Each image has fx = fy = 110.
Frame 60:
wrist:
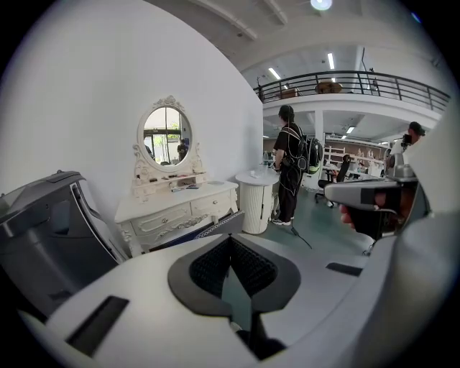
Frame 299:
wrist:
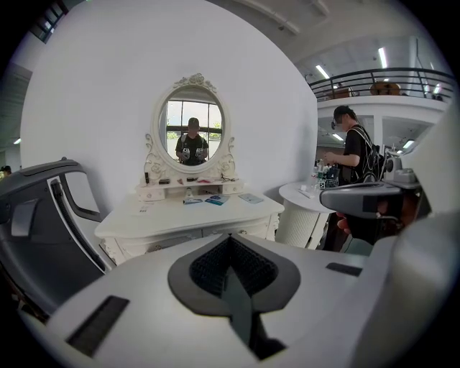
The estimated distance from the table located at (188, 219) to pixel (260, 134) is 34.0 inches.
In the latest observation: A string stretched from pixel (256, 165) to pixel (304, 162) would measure 33.3 inches.
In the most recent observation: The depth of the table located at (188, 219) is 17.6 inches.
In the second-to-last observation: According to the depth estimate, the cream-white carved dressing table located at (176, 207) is 26.5 inches from the camera.
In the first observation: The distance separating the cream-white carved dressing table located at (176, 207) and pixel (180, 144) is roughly 25.4 inches.
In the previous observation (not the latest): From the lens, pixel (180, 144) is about 38.9 inches away.
